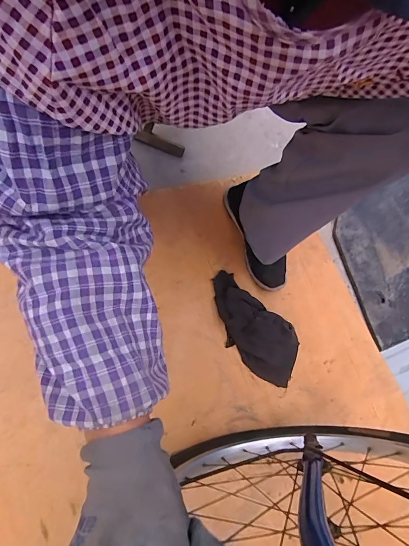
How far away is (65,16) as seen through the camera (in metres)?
0.152

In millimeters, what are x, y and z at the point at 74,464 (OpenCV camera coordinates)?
(-208, 306, 536)

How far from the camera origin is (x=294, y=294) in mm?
772

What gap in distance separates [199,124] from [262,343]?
1.704 feet

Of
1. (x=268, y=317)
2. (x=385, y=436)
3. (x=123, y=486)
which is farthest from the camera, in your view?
(x=268, y=317)

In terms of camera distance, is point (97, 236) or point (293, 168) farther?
point (293, 168)

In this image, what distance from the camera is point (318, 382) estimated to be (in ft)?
2.364

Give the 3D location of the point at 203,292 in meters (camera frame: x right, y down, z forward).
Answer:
(-0.003, 0.041, 0.709)

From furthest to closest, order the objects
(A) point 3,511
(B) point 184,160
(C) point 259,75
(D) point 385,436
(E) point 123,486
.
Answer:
(B) point 184,160, (D) point 385,436, (A) point 3,511, (E) point 123,486, (C) point 259,75

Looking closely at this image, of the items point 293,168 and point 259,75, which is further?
point 293,168

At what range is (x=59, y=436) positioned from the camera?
54.0cm

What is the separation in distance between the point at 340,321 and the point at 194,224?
419mm

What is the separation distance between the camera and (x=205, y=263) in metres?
0.732

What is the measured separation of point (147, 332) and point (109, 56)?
0.202 metres

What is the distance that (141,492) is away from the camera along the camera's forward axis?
0.229 meters

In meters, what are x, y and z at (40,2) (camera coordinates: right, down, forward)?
(-0.072, -0.119, 0.148)

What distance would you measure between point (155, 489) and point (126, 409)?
5.7 cm

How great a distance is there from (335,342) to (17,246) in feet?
2.320

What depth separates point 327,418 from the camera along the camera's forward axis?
0.712 meters

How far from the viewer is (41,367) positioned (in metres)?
0.272

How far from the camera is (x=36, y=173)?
227mm

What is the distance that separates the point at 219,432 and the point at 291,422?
151 mm
